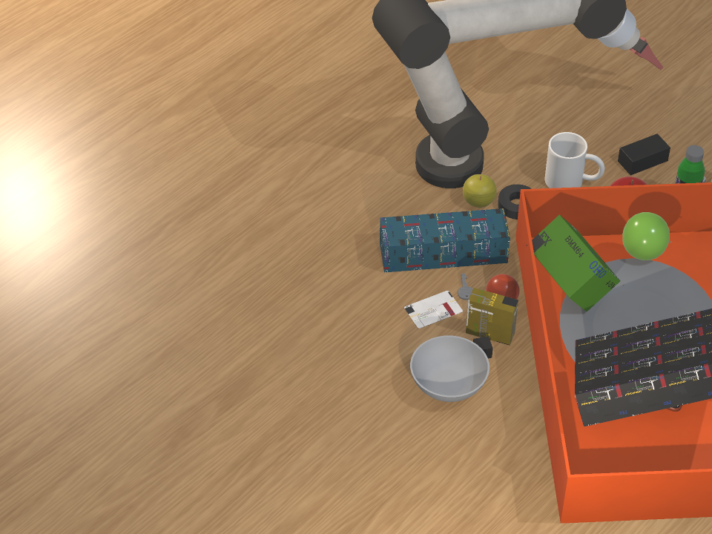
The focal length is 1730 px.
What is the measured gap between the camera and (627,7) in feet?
11.378

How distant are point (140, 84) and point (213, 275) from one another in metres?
0.521

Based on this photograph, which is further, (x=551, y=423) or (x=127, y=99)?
(x=127, y=99)

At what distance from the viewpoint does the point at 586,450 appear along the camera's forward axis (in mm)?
2724

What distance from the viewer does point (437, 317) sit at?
291.2 centimetres

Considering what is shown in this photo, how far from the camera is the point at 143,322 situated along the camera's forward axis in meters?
2.906

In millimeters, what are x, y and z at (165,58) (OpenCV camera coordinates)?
(-370, -404, 3360)

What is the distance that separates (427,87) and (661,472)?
31.29 inches

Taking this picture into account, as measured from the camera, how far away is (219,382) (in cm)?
281.9

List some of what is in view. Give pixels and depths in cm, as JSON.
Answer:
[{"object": "ball", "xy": [503, 285], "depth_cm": 289.0}]

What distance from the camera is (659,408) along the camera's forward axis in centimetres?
254.6

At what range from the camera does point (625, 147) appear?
314.3 cm

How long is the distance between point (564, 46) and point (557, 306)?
0.682 meters

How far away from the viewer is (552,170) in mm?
3088

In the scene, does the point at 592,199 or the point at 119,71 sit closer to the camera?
the point at 592,199

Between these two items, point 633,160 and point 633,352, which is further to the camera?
point 633,160

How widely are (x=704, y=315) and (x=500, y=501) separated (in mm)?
427

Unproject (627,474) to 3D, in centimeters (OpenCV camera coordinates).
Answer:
(40.0, 30.6, 255.1)
